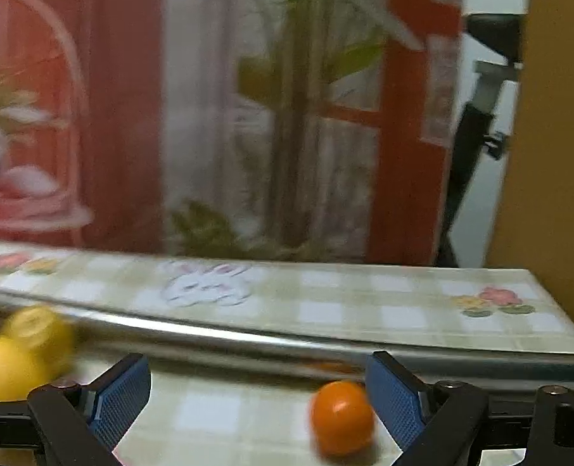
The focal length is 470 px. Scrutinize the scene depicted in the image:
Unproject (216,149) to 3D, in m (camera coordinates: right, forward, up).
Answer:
(-0.092, 0.615, 0.111)

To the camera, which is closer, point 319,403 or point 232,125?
point 319,403

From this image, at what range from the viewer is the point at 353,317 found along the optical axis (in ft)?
1.192

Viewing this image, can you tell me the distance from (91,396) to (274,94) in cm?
54.2

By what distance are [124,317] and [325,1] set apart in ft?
1.509

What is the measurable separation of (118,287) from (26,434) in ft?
1.046

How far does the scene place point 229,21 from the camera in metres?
0.553

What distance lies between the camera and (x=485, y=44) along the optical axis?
30.14 inches

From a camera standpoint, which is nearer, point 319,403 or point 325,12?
point 319,403

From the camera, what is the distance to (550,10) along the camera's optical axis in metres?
0.381

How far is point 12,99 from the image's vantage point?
567 millimetres

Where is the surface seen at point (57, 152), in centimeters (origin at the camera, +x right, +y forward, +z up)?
(-32.0, 60.4, 11.6)

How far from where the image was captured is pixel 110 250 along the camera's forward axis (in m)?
0.665

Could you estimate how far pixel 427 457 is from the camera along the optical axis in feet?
0.222

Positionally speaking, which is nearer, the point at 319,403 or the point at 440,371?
the point at 319,403

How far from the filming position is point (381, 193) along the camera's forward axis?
63.6 centimetres

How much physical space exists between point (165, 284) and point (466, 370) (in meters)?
0.252
